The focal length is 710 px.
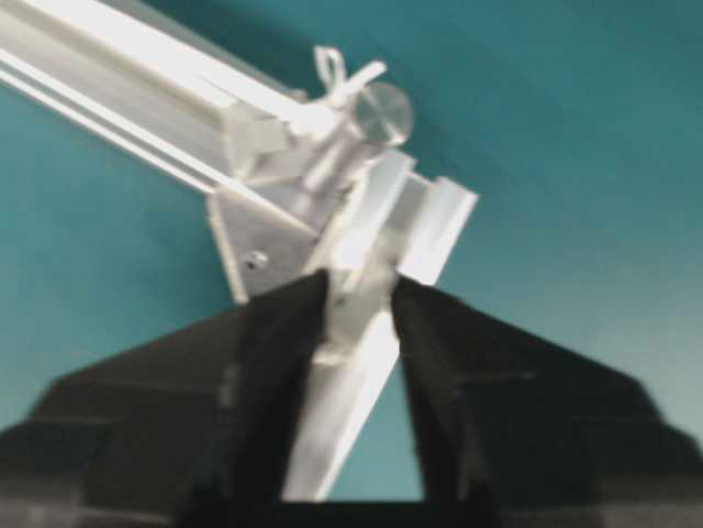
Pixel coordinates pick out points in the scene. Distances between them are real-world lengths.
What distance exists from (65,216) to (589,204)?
141 mm

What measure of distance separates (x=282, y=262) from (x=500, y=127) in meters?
0.073

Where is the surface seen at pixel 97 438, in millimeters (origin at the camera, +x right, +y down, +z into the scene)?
(-25, 16, 72)

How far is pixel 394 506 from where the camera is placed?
7.3cm

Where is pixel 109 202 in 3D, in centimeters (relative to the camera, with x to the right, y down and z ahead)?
(-6.1, -1.8, 18.3)

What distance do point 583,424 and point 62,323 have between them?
145 mm

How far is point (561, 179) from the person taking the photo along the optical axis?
199 millimetres

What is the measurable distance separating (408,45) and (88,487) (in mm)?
155

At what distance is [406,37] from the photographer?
0.191m

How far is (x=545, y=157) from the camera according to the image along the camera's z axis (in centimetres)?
19.8

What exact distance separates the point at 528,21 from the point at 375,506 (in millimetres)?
161

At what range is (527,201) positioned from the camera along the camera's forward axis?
0.647 feet

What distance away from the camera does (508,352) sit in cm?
9.3

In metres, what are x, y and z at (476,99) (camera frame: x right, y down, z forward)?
(0.035, -0.048, 0.194)

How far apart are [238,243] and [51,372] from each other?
6.0cm

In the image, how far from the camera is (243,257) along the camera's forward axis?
0.170 meters

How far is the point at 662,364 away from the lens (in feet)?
0.672

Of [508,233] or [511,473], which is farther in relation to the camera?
[508,233]

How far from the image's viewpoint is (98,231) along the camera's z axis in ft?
0.602

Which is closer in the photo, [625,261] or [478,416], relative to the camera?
[478,416]

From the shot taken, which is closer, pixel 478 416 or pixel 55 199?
pixel 478 416
